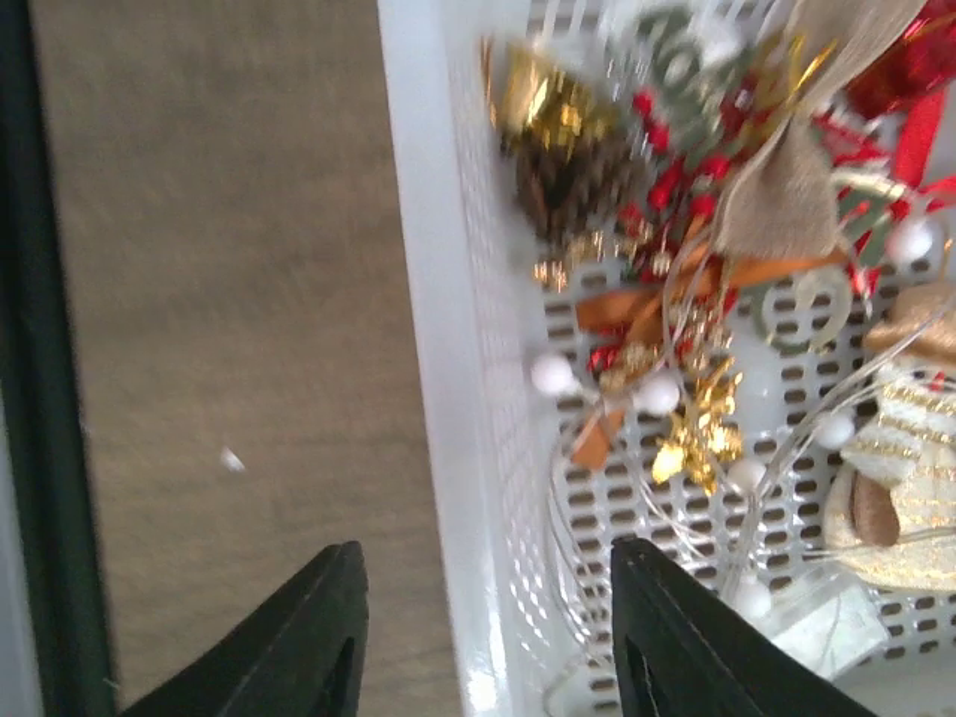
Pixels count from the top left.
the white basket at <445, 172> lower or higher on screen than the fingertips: Higher.
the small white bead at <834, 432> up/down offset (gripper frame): 5.0 cm down.
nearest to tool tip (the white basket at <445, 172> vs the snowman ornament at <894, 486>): The white basket.
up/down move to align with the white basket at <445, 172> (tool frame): 5.5 cm up.
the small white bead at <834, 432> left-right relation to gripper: Right.
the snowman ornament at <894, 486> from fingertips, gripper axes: 15.3 cm right, 6.2 cm down and 10.6 cm forward.
